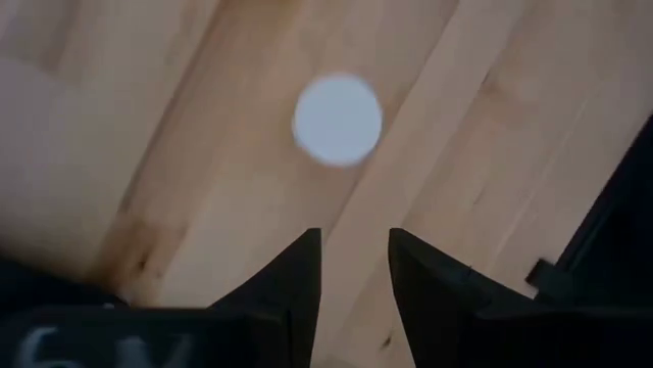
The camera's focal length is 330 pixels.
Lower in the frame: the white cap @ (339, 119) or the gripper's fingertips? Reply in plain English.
The gripper's fingertips are lower in the frame.
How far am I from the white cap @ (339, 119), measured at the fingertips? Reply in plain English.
The gap from the gripper tips to the white cap @ (339, 119) is around 8.4 centimeters.
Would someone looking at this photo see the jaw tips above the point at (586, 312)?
Yes.
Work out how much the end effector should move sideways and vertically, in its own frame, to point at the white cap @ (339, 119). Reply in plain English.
The alignment correction needed for the white cap @ (339, 119) in the gripper's own frame is 0.5 centimeters left and 3.0 centimeters up.
